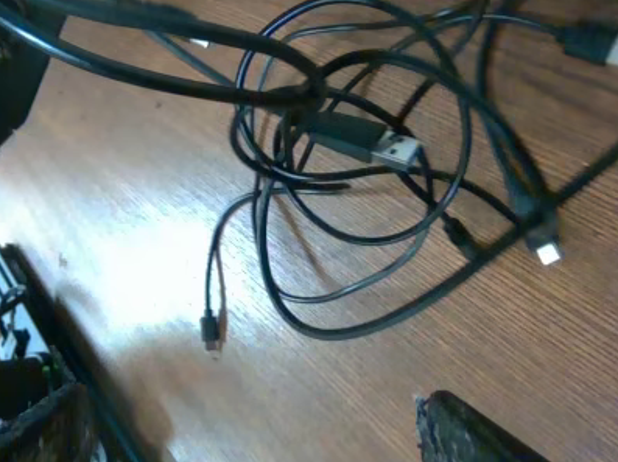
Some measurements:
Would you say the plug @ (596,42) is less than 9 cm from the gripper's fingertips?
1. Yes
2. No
2

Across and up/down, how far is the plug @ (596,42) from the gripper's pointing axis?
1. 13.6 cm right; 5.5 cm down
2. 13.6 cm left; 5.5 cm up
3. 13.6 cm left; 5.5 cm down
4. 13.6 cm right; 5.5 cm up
4

